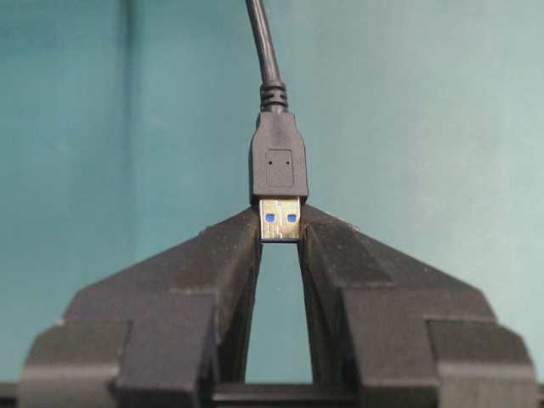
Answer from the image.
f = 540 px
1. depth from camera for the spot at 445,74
~25.7 centimeters
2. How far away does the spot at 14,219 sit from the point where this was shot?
~21.9 centimeters
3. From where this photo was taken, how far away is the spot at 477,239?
~26.2 centimeters
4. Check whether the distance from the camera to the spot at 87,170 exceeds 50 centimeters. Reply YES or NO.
NO
